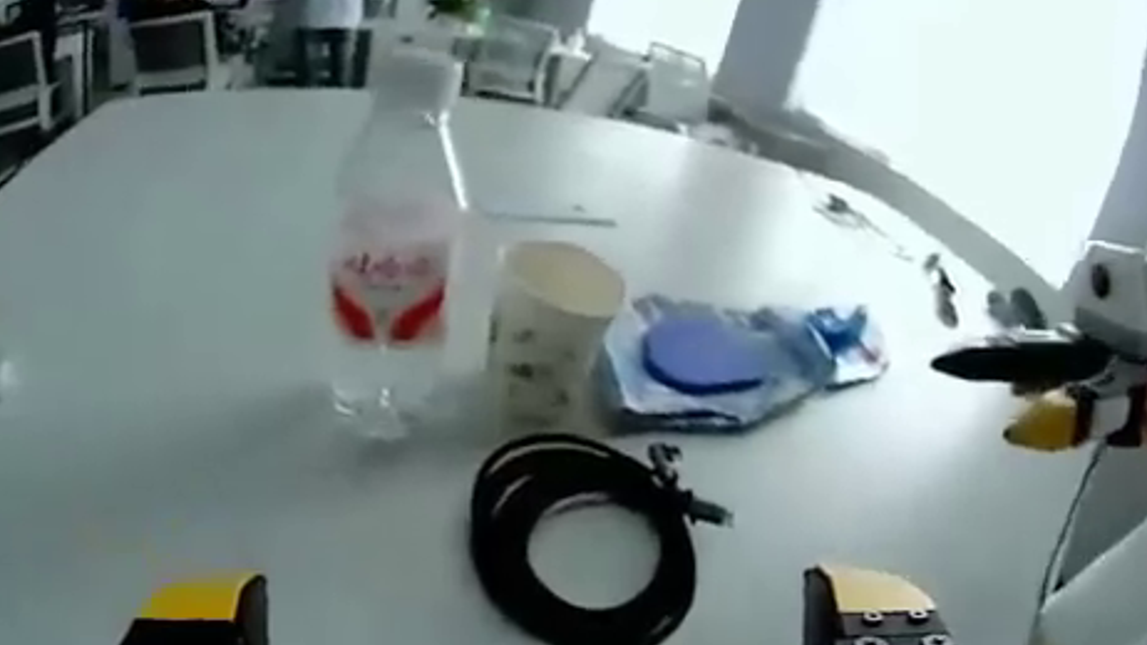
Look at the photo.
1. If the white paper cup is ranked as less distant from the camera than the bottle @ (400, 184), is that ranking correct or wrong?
Wrong
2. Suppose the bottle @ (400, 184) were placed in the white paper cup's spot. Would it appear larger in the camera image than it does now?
No
